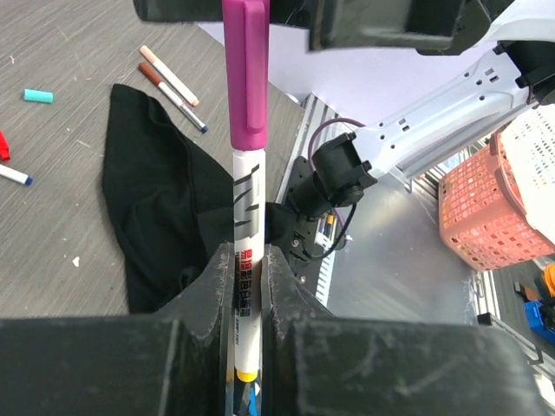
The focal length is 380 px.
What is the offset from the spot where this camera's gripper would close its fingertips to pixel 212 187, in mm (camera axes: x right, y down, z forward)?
(-74, -46, 351)

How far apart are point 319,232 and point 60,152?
391mm

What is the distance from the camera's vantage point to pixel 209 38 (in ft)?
2.290

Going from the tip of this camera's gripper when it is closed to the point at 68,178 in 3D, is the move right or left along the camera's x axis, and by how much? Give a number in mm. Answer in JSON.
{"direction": "left", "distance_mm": 225}

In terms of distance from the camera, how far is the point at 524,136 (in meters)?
0.802

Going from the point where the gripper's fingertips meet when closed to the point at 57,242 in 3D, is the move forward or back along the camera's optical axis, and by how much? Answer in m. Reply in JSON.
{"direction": "forward", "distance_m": 0.222}

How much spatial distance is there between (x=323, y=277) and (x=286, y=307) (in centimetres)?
50.3

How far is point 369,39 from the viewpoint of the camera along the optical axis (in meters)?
0.092

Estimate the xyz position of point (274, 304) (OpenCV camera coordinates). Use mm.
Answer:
(-1, 22, 85)

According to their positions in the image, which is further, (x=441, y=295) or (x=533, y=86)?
(x=441, y=295)

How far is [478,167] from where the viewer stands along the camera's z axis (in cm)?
85.0

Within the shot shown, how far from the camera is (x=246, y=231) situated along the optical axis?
11.6cm

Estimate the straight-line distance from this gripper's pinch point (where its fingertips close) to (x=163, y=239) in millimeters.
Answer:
305

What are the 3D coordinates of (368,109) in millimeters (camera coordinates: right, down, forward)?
(192, -210, 818)

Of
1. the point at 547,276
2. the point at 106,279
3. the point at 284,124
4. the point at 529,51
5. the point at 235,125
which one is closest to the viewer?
the point at 235,125

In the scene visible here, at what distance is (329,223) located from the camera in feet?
2.099

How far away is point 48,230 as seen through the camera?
1.214 ft

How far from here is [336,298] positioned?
574mm

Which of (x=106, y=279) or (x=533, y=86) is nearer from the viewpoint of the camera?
(x=106, y=279)

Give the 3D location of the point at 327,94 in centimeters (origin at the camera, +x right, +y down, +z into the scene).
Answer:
(10.5, -24.1, 81.1)

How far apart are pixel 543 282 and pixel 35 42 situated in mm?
3826

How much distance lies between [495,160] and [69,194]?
0.793 metres

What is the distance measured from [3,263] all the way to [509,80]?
0.553 m

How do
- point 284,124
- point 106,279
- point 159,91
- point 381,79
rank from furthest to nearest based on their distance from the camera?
point 381,79 > point 284,124 > point 159,91 > point 106,279

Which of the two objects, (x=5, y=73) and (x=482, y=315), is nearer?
(x=5, y=73)

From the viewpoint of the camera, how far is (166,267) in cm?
41.3

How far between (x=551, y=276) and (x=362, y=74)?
3.264 m
